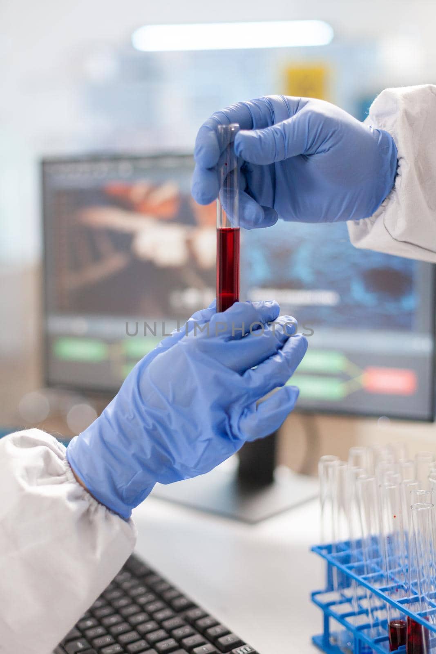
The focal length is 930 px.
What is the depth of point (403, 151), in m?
0.86
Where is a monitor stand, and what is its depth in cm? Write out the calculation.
Pixel: (244, 487)
Edges: (151, 496), (316, 480)
Span in the image = √((316 - 151)² + (496 - 480)²) = 166 px
Actual span ≈ 22.0 cm
Depth = focal length × actual span / span in the image = 930 × 22.0 / 166 = 123.3 cm
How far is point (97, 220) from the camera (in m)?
1.45
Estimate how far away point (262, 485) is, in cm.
125.4
